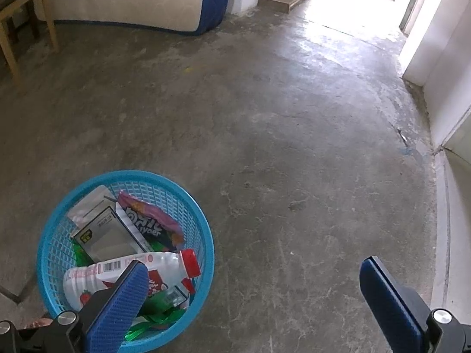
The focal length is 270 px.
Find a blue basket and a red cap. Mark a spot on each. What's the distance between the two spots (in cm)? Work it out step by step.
Blue basket: pixel (55, 254), depth ≈ 29.4 cm
Red cap: pixel (189, 258), depth ≈ 32.3 cm
Gap across the image ≈ 20.2 cm
Depth gap = 32.3 - 29.4 = 2.9 cm
Total distance = √(gap across the image² + depth gap²) = √(20.2² + 2.9²) = 20.4 cm
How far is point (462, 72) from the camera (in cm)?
62.9
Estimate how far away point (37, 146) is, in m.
0.58
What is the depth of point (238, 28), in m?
1.02
